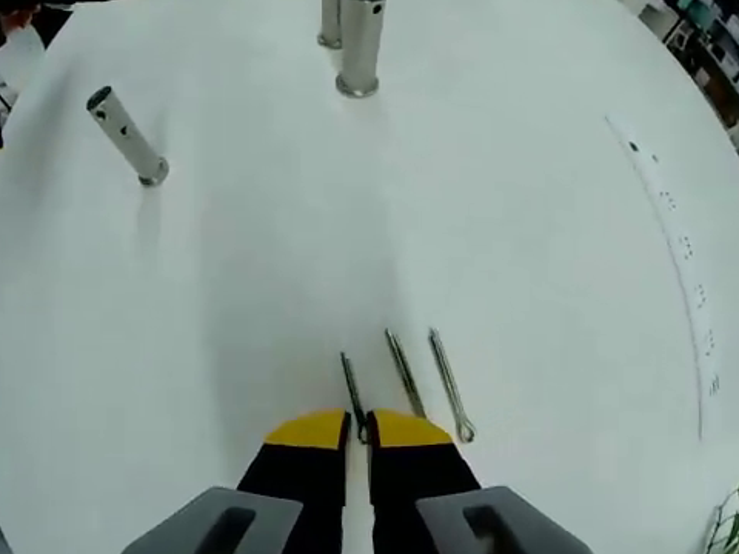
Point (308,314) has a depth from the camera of 13.1 centimetres.
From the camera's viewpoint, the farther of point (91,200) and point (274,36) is point (274,36).
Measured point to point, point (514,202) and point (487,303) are 5.9 centimetres apart.
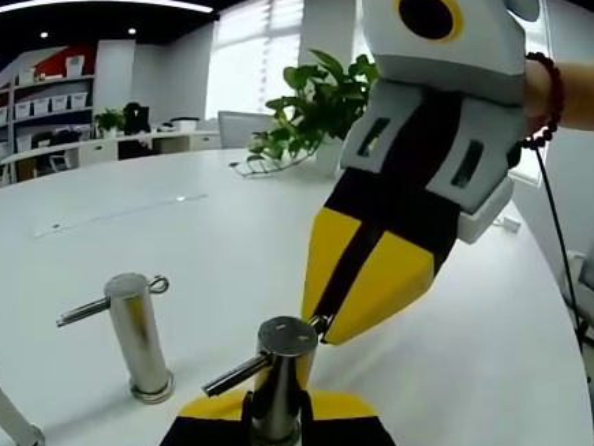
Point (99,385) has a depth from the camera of 11.0 centimetres.
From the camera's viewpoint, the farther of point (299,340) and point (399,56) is point (399,56).
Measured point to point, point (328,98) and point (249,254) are 53.6 centimetres apart.
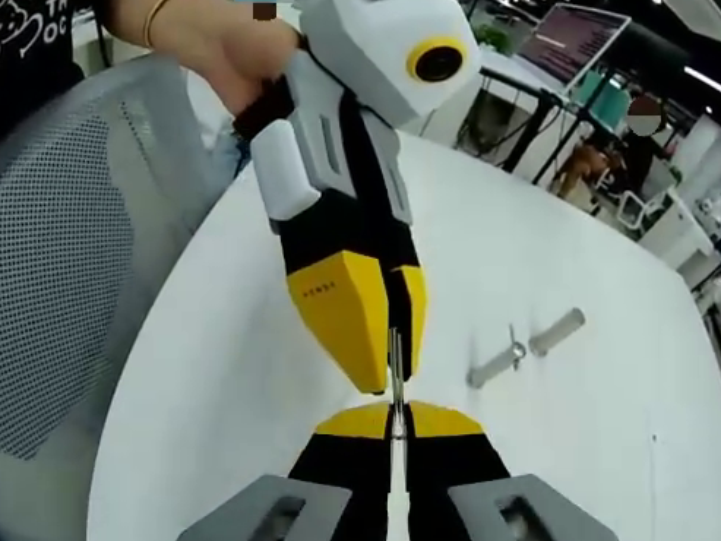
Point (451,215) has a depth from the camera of 37.5 centimetres.
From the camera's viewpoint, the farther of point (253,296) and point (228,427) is point (253,296).
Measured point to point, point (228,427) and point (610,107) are 194.1 centimetres apart.
